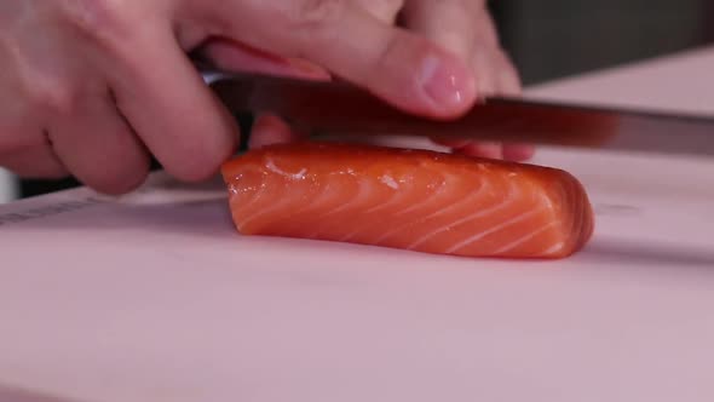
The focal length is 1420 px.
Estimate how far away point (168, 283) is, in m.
0.429
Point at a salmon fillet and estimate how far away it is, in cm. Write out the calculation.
Location: (407, 201)
Edges: (225, 179), (592, 216)
Apparent span = √((592 − 225)² + (216 − 179)²) = 369 px
Physical span ≈ 12.0 cm
Depth = focal length × physical span / apparent span = 1420 × 12.0 / 369 = 46.2 cm
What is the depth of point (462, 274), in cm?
44.2
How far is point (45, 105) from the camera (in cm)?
49.3
